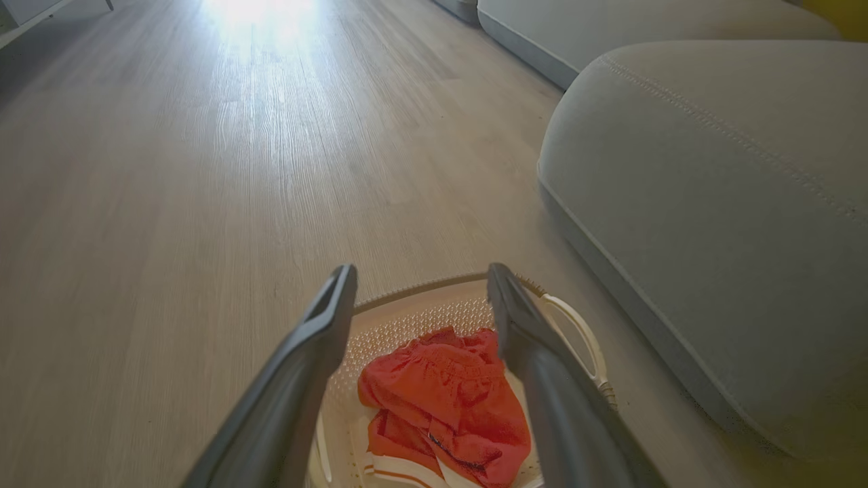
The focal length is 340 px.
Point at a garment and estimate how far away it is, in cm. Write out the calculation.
Position in the image: (447, 425)
Edges: (369, 444), (514, 394)
Apparent size = √((514 − 369)² + (444 − 394)²) = 153 px
True size ≈ 18.0 cm
Depth = focal length × true size ÷ apparent size = 340 × 18.0 ÷ 153 = 40.0 cm
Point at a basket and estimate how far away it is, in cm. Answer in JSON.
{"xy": [441, 303], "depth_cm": 44.1}
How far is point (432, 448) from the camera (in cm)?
36.8
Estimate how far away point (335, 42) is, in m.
1.39
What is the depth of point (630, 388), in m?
0.49
